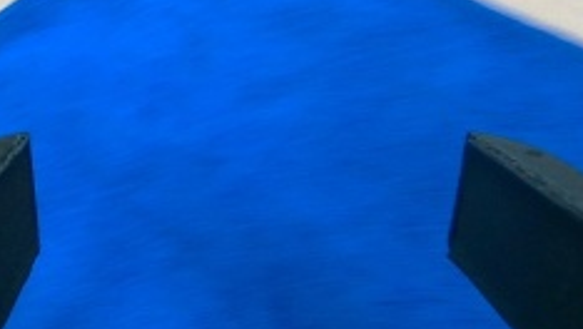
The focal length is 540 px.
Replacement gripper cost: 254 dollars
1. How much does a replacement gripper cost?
254 dollars
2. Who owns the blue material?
The photo can't tell me who owns it.
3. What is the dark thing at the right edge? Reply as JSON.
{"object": "gripper finger"}
4. I need to know: is the surface at (564, 245) nearer the camera than the cloth at (270, 138) is?
Yes.
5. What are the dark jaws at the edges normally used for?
Gripping objects
